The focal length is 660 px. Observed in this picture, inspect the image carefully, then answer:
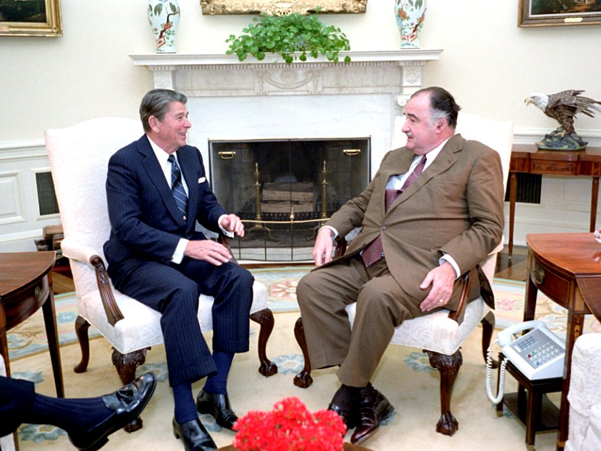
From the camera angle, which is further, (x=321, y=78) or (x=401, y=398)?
(x=321, y=78)

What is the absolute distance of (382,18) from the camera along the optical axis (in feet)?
16.7

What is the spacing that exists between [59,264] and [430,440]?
10.1 ft

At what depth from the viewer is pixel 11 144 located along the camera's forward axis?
4.81 meters

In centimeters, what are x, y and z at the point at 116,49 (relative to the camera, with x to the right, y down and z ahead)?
(-141, -136, 506)

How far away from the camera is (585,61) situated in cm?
472

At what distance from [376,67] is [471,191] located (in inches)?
103

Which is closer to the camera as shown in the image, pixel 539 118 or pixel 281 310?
pixel 281 310

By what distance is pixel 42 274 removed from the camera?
2412mm

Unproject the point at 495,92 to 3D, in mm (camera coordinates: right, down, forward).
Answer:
(1485, -1016, 5026)

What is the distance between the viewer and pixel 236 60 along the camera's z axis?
484cm

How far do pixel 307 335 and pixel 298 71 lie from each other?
9.58 ft

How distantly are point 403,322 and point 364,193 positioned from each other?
0.72 metres

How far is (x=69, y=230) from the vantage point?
9.48 ft

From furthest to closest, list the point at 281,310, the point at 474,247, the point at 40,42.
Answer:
the point at 40,42 → the point at 281,310 → the point at 474,247

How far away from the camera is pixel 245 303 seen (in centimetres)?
272

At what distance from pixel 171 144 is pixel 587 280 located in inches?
68.7

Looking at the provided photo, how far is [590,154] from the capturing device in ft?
14.1

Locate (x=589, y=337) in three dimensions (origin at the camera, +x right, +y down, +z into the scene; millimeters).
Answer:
(872, 337, 1992)

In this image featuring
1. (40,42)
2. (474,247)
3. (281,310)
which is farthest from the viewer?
(40,42)

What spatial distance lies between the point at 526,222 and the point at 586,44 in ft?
4.50

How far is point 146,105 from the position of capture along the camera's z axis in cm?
282
